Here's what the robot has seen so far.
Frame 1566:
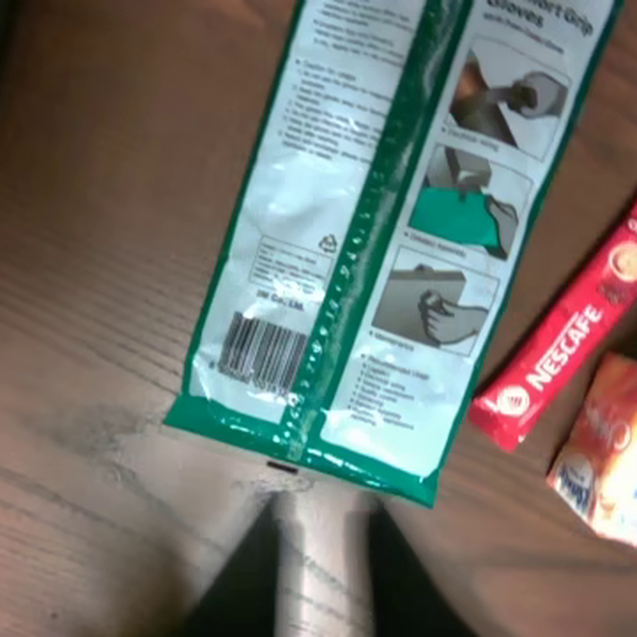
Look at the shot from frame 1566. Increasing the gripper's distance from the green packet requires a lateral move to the left.
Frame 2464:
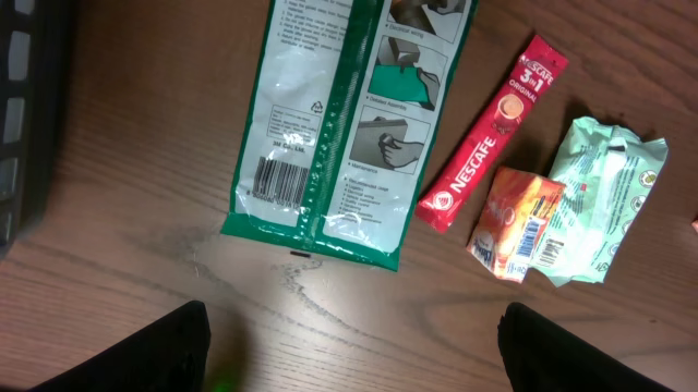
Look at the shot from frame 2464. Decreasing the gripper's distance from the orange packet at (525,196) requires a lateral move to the right.
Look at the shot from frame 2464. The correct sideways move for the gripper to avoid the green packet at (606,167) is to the left.
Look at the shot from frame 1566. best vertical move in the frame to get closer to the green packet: up
